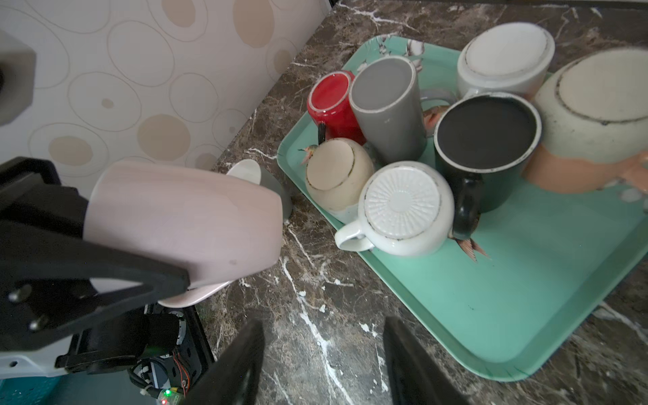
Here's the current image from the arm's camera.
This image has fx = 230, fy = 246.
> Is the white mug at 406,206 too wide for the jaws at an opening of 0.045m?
Yes.
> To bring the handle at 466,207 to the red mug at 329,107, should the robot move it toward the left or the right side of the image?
Left.
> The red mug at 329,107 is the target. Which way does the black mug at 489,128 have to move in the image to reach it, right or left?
Left.
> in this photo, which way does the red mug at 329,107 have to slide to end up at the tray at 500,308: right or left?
Right.
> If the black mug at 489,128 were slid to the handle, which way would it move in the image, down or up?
Down.
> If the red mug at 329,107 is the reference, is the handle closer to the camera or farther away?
Closer.
